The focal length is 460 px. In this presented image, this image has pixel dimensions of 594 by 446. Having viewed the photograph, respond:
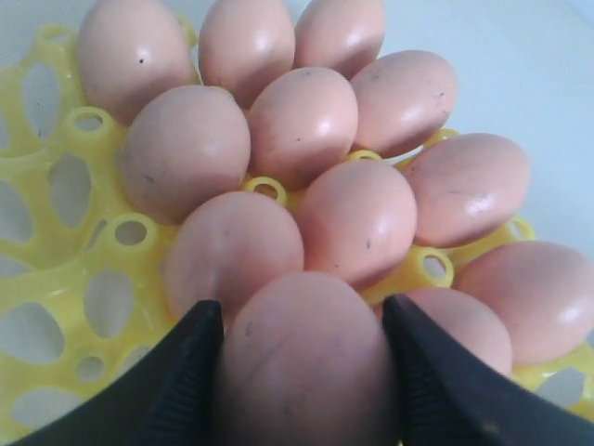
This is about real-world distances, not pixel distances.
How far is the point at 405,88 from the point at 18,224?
0.163 m

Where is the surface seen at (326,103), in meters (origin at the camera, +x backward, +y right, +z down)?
(-0.164, 0.011, -0.036)

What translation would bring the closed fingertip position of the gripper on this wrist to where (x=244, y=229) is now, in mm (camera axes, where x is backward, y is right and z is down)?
(-8, -16, -27)

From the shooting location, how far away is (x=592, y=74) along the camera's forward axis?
36.4cm

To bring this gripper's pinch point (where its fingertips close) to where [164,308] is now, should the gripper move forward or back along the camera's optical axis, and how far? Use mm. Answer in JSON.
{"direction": "forward", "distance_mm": 25}

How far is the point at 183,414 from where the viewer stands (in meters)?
0.084

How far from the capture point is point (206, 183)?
148 millimetres

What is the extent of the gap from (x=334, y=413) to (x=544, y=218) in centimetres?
23.2

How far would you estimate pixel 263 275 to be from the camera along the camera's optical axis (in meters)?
0.126

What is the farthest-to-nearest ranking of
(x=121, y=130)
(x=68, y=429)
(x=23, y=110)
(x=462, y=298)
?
(x=23, y=110) → (x=121, y=130) → (x=462, y=298) → (x=68, y=429)

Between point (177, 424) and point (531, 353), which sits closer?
point (177, 424)

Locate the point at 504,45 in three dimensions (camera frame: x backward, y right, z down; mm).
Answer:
(-352, 160, -121)

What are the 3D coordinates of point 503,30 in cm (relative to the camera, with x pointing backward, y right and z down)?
(-36.4, 16.4, -13.7)

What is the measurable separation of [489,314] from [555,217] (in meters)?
0.167

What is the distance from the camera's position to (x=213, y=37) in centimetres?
19.0

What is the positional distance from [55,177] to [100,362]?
6.8 centimetres

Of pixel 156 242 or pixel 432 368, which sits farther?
pixel 156 242

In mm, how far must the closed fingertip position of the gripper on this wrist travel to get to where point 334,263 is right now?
33

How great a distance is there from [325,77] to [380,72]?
3.3cm

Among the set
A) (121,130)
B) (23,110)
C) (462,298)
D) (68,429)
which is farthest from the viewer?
(23,110)

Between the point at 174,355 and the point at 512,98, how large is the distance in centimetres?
30.9

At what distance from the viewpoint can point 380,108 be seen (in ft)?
0.603

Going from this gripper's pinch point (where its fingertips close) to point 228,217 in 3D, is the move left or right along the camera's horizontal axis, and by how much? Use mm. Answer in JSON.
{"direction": "left", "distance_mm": 21}

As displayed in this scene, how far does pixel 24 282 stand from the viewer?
5.53 inches

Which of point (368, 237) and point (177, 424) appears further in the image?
point (368, 237)

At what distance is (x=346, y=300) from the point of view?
9.9 cm

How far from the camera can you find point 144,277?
14.5cm
